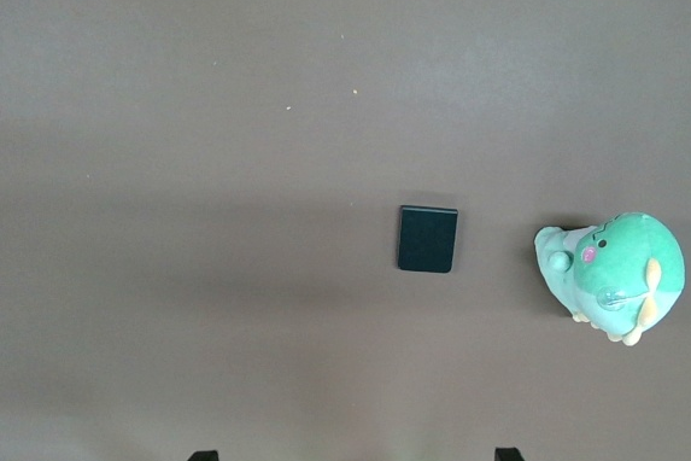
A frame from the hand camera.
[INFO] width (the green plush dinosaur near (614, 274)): 16 centimeters
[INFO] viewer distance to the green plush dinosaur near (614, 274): 45 centimeters
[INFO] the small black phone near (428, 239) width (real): 7 centimeters
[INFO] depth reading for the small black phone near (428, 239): 60 centimeters
